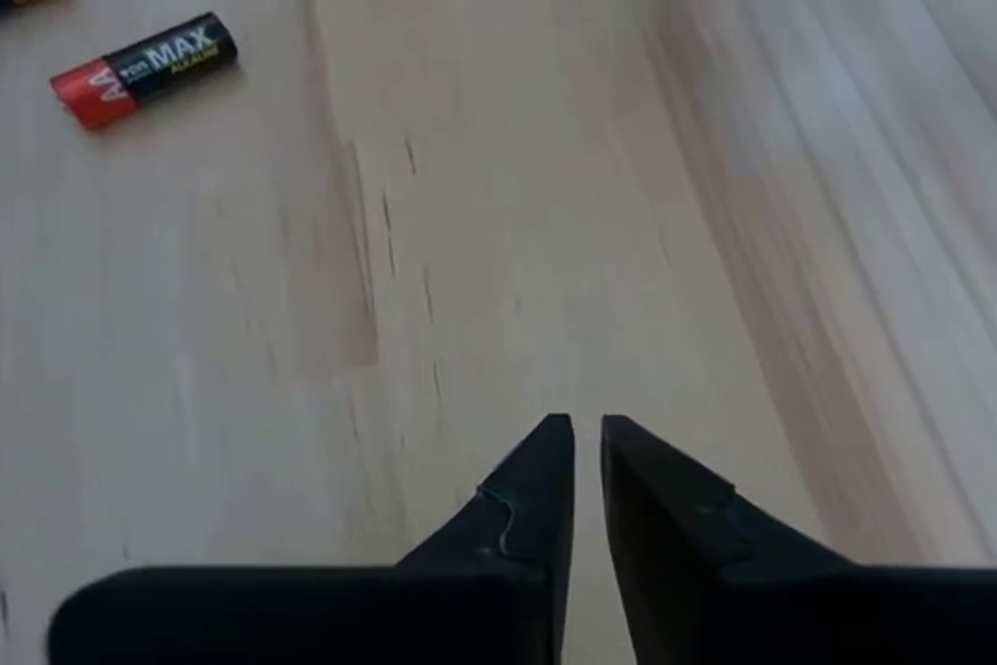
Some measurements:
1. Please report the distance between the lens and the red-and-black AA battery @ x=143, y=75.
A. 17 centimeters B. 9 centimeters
A
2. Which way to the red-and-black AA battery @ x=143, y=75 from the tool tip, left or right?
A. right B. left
B
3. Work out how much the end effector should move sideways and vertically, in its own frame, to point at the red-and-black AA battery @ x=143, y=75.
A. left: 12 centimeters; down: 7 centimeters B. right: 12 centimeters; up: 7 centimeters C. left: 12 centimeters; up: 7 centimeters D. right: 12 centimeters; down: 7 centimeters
C
